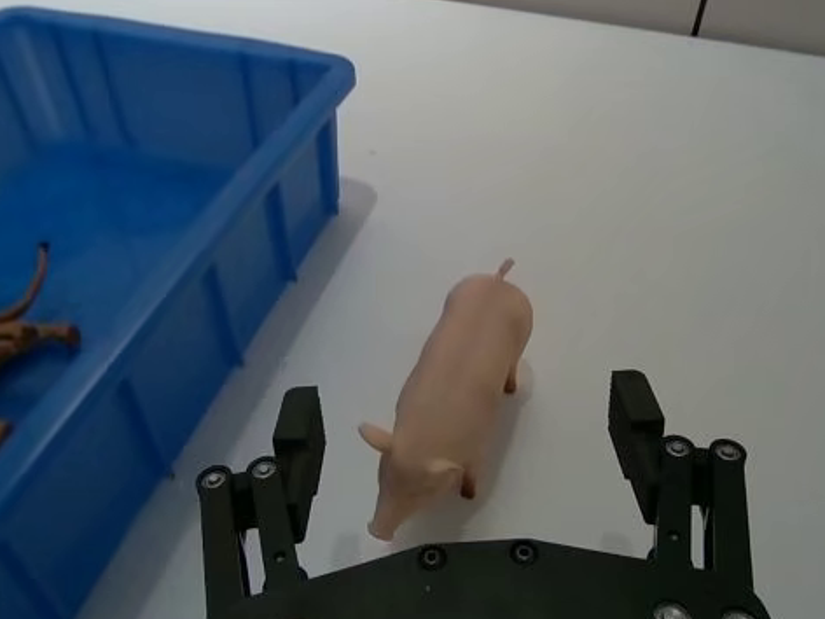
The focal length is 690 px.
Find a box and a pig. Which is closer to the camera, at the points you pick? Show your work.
Box: pixel (278, 224), depth ~ 26.3 cm
Pig: pixel (453, 389), depth ~ 19.8 cm
Comparison: 19.8 < 26.3
Closer: pig
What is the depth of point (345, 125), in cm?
39.0
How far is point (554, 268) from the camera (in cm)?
30.8
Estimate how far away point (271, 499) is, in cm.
14.4
